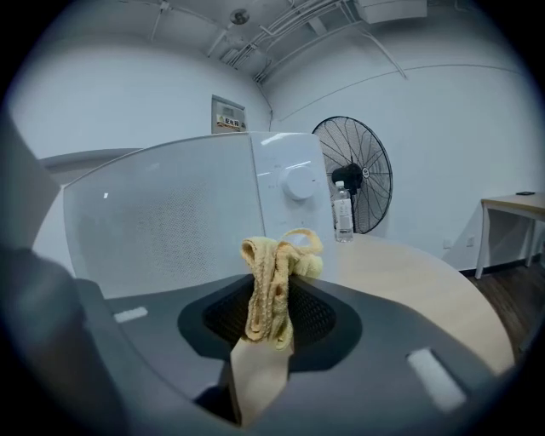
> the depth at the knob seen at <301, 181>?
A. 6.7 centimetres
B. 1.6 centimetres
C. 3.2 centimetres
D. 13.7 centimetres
D
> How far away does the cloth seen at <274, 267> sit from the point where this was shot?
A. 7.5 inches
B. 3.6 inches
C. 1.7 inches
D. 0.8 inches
B
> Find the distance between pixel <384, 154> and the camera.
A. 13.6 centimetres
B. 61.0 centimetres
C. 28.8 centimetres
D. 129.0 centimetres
B
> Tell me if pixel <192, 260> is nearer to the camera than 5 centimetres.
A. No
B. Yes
A
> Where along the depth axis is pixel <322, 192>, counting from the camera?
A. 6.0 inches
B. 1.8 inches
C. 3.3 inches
A
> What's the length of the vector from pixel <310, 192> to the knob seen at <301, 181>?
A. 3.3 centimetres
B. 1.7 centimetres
B
